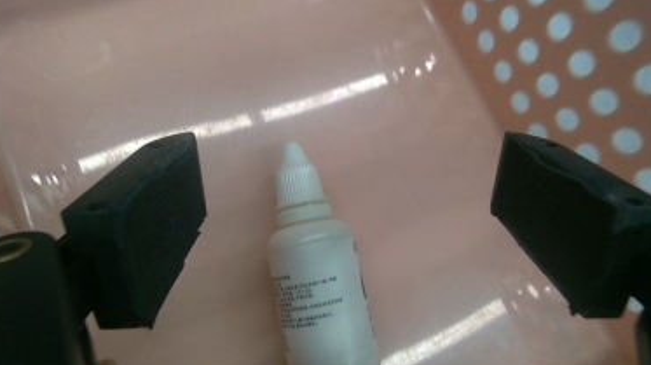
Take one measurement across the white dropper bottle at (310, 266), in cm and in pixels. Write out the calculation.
Physical size ≈ 3.0 cm
Edge pixels: (271, 274), (359, 258)
Size in the image = √((359 - 271)² + (274 - 258)²) = 89 px
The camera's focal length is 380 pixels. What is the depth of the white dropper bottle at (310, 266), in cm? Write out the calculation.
Distance = focal length · physical size / size in the image = 380 · 3.0 / 89 = 12.8 cm
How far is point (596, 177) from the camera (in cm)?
7.3
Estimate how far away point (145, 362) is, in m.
0.135
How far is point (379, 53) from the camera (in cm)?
17.5
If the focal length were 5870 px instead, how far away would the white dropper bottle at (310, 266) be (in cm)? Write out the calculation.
Distance = focal length · physical size / size in the image = 5870 · 3.0 / 89 = 197.9 cm
